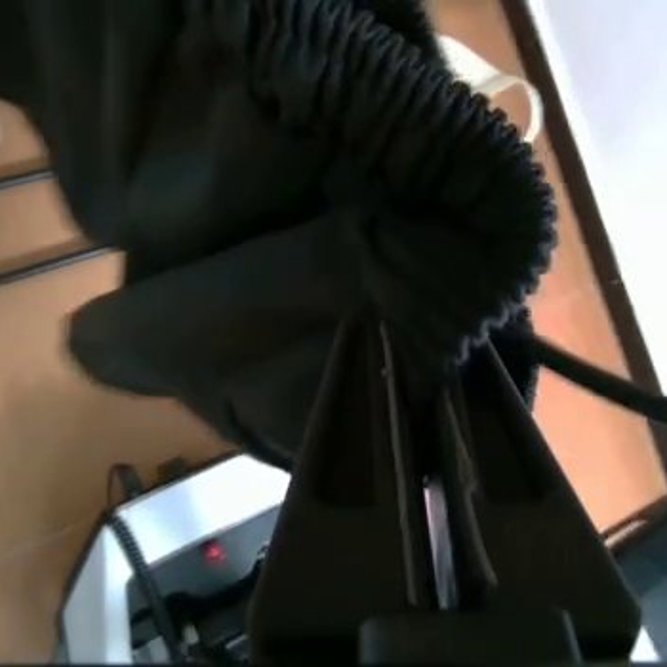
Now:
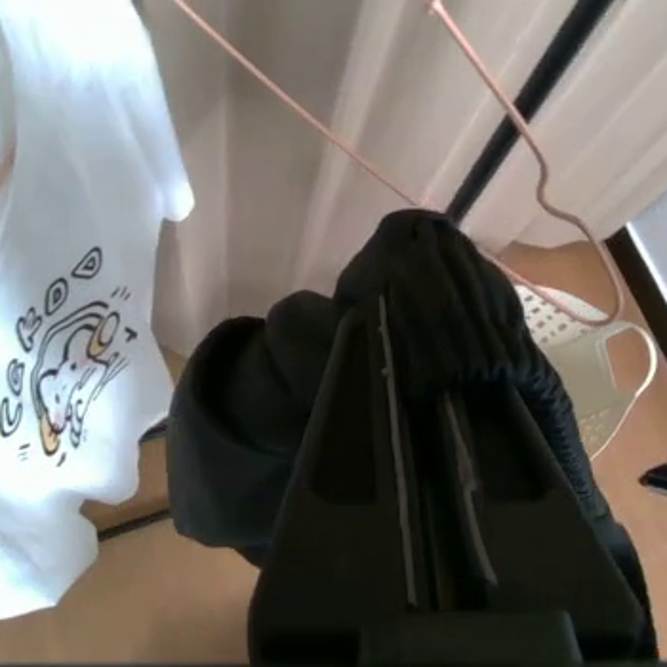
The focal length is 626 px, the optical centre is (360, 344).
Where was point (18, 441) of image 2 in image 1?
out of view
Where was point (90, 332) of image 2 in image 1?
out of view
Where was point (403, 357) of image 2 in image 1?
on the gripper
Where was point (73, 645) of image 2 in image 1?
out of view
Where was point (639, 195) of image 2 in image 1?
out of view
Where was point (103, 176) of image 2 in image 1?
out of view
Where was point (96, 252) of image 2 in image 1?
out of view
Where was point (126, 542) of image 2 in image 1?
out of view
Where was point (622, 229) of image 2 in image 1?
out of view
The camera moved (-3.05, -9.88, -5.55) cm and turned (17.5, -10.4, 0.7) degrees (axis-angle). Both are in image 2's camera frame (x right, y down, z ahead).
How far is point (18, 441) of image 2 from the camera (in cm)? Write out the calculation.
Same point in image 1: out of view, so can't triangulate
Depth ≈ 51.4 cm
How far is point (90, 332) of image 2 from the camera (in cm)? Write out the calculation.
Same point in image 1: out of view, so can't triangulate
Depth ≈ 59.7 cm
